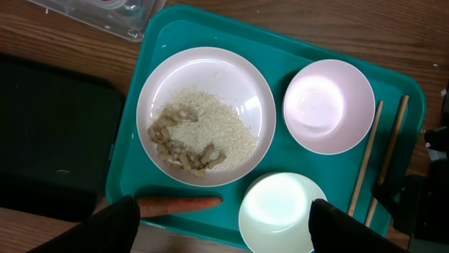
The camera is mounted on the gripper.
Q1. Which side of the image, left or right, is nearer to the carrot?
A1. left

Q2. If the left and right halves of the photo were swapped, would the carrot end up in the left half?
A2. no

